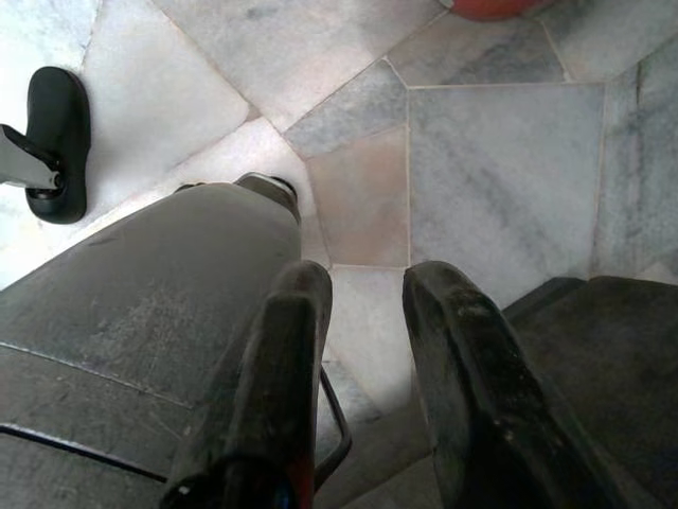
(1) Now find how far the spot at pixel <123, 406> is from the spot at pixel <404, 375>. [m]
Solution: Estimated: 0.629 metres.
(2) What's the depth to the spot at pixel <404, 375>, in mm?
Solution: Maybe 675 millimetres.
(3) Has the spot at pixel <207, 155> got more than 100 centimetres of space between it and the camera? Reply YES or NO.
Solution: NO.
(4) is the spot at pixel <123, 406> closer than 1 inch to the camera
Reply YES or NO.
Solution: NO.
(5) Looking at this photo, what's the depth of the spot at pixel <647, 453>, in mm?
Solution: Approximately 346 millimetres.
